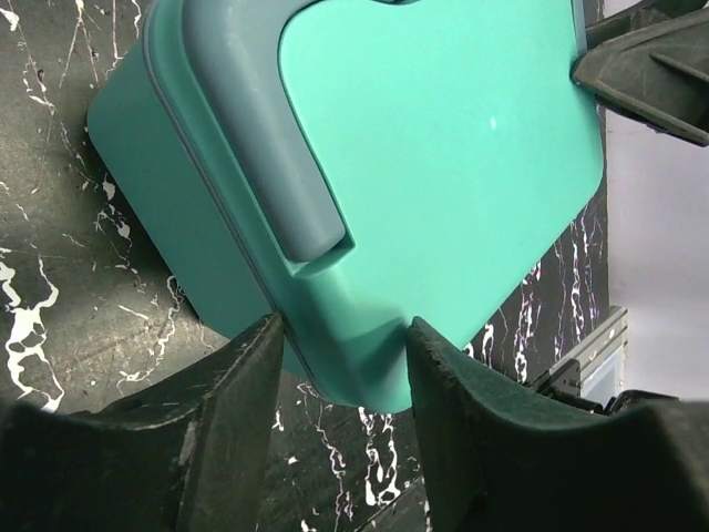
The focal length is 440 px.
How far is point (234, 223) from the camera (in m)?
0.128
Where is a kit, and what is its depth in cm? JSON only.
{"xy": [443, 144], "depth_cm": 15.2}
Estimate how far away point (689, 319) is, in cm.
65.8
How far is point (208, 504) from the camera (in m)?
0.073
